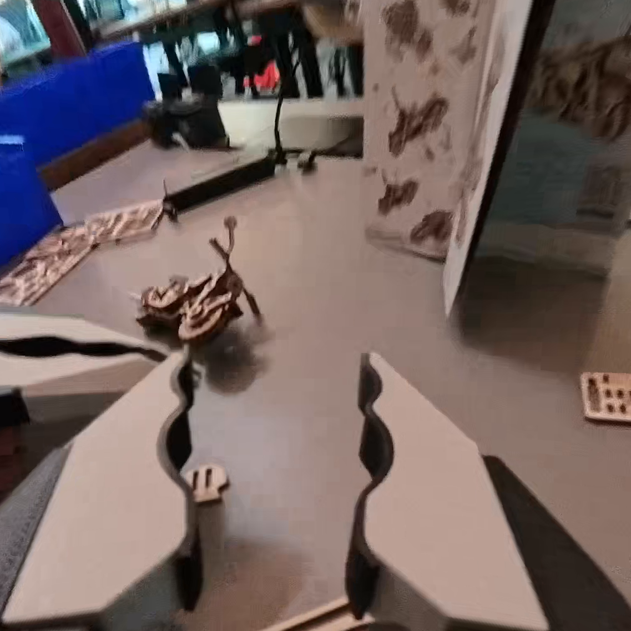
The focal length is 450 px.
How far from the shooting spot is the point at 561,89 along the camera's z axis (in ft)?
0.90

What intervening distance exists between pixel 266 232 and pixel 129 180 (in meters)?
0.35

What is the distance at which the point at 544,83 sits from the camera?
0.28m

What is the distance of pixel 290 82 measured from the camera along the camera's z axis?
262.0cm

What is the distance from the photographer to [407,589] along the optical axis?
0.202 feet

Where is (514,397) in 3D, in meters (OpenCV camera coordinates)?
(0.097, 0.043, 0.226)

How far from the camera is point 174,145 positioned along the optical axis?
761 mm

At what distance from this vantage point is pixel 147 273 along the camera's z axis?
0.43m

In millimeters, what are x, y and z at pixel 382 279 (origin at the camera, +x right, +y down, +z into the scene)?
(45, -21, 334)

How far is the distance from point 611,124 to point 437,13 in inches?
4.39

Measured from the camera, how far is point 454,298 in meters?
0.26

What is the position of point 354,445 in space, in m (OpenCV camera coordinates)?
(0.019, 0.068, 0.221)

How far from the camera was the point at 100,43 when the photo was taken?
2771mm

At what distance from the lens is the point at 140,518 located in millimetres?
69
